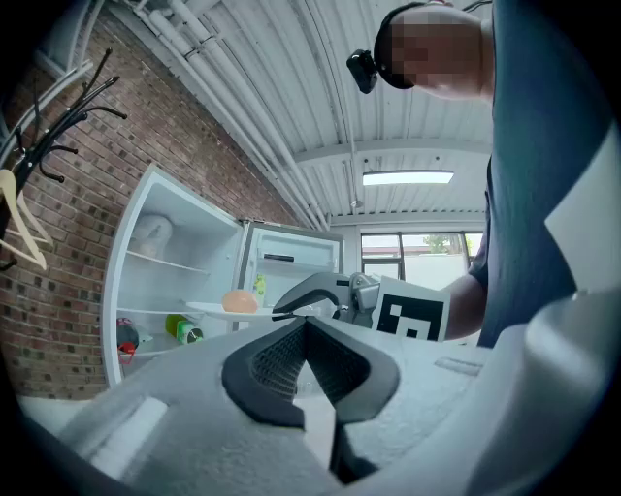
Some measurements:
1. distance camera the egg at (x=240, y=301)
0.187 metres.
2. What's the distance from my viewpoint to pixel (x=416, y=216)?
2.769 metres.
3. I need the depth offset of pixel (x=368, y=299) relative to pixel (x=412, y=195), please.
-2.211 metres.
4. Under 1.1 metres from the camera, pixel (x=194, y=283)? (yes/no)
Yes.
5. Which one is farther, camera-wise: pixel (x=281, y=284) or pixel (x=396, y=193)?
Pixel (x=396, y=193).
